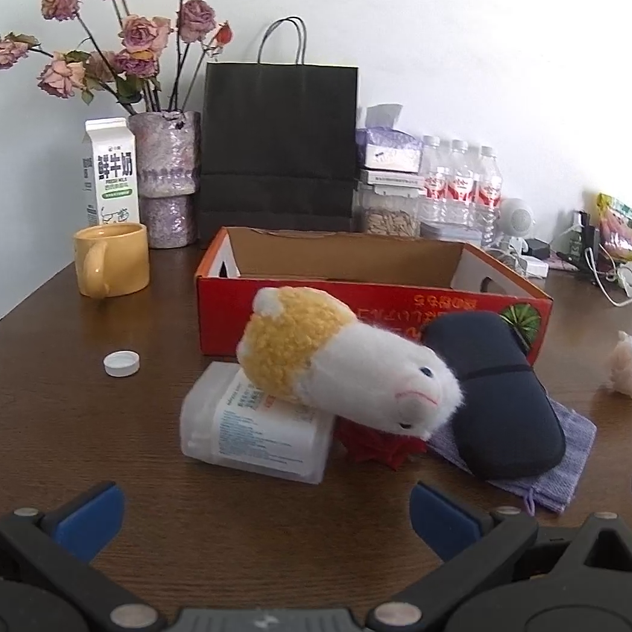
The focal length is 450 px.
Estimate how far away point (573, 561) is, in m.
0.066
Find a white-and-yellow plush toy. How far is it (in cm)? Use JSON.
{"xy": [349, 363], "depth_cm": 21.0}
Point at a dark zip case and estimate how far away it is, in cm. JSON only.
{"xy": [491, 394], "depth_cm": 26.3}
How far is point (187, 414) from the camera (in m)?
0.245
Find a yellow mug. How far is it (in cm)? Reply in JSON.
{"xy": [111, 261], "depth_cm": 50.0}
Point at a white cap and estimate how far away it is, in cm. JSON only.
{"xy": [121, 363], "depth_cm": 35.8}
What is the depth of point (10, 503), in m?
0.226
